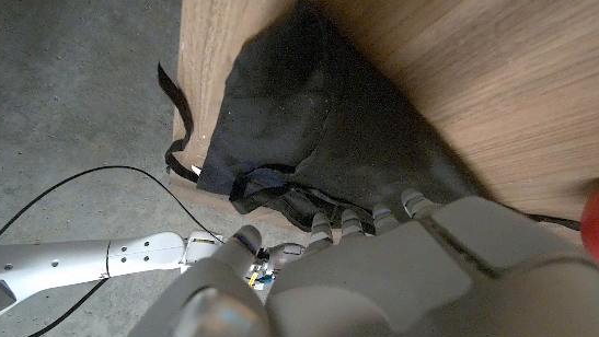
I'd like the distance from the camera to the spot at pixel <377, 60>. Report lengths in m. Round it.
0.14
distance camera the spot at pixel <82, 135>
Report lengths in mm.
768
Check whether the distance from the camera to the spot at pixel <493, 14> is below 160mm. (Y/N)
Y
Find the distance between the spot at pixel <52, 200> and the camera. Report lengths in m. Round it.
0.71
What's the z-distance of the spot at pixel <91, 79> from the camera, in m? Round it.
0.80
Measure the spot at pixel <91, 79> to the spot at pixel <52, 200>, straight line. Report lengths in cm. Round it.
35
